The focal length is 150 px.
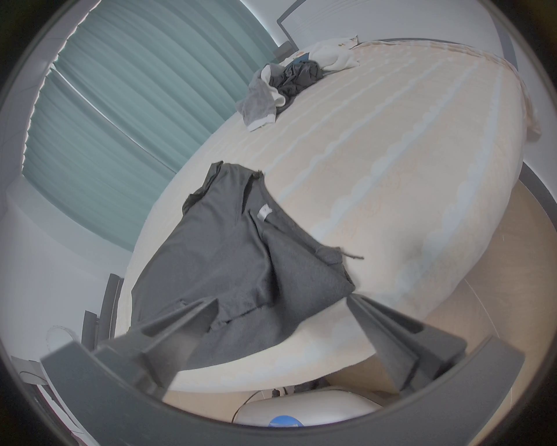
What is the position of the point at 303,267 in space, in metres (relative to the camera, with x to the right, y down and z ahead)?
(0.017, 0.031, 0.103)

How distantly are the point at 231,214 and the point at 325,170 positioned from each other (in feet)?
0.477

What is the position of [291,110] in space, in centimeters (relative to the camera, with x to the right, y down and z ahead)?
(3.5, -29.2, 33.3)

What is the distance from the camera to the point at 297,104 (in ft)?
1.106

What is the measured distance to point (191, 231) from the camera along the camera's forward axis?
0.285 meters

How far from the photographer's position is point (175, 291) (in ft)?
0.703

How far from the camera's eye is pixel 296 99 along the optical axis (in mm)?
366

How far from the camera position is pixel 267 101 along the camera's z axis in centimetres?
33.9

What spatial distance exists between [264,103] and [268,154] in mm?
216

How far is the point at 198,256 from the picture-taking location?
0.712 ft

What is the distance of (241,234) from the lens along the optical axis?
17.1cm

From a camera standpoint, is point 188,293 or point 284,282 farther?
point 188,293

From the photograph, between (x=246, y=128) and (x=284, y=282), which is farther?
(x=246, y=128)

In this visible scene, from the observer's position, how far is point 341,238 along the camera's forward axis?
11.5cm

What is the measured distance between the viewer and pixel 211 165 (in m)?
0.395

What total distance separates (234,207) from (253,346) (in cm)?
18.2

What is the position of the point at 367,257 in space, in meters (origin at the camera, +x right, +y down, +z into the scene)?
(0.063, 0.024, 0.096)

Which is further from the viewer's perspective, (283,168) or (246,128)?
(246,128)

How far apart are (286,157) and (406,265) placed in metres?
0.212

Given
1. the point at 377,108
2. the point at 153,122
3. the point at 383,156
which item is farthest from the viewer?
the point at 153,122

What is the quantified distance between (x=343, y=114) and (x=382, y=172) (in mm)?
157

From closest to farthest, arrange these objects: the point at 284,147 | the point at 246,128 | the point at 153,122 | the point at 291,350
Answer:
1. the point at 291,350
2. the point at 284,147
3. the point at 246,128
4. the point at 153,122

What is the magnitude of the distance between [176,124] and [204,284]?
1.712 metres
